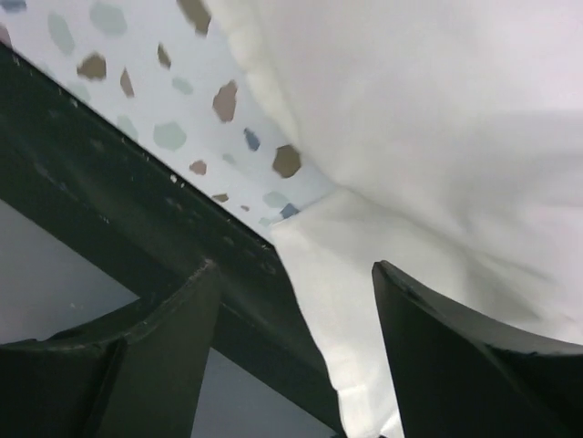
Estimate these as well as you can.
Please tell me the depth of the spot at pixel (462,65) as seen from the camera. Answer: roughly 13.7 centimeters
Estimate the distance from the camera to the spot at pixel (161,62). Answer: roughly 17.0 centimeters
Which is further off, the spot at pixel (40,103) or the spot at pixel (138,297)? Answer: the spot at pixel (138,297)
Please give distance of the spot at pixel (161,62) from the spot at pixel (40,103). Answer: roughly 8.4 centimeters
Of the spot at pixel (452,101) and the spot at pixel (252,290), which lies nearer to the camera? Answer: the spot at pixel (452,101)
